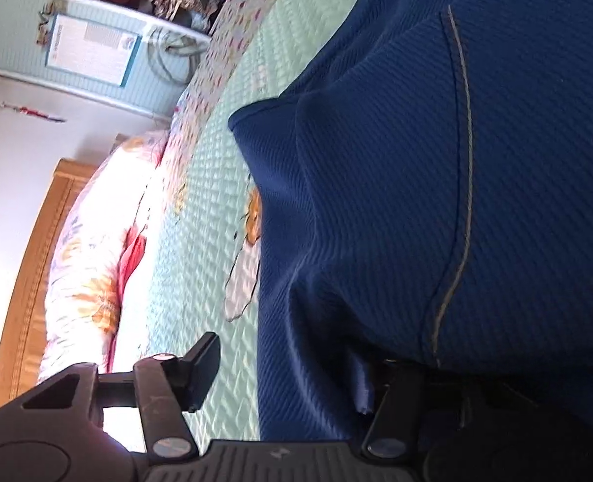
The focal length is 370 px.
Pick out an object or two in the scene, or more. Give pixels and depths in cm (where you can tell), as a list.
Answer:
- bedspread [202,239]
- wooden headboard [30,277]: 123.4 cm
- garment [478,180]
- floral pillow [94,248]: 104.9 cm
- cloth [247,121]: 24.8 cm

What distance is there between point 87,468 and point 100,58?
8.237ft

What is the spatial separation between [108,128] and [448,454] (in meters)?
2.493

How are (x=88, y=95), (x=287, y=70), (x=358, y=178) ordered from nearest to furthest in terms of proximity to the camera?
(x=358, y=178) → (x=287, y=70) → (x=88, y=95)

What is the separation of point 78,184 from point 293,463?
189.0 cm

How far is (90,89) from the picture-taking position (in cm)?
205.3

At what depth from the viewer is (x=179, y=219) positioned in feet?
2.063

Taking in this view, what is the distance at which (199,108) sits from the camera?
0.848 metres

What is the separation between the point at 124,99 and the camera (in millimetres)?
2172

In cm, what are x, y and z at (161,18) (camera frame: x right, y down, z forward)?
(-78.0, -132.5, 177.6)

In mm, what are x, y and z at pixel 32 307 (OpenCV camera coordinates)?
(-1064, 259, 1181)

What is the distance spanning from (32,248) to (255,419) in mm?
1580

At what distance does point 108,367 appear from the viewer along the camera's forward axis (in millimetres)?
941

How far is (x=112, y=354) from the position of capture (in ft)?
3.131

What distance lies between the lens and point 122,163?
1332 millimetres

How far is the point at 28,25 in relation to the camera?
154.0 centimetres

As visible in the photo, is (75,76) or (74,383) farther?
(75,76)

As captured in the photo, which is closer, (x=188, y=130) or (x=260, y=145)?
(x=260, y=145)
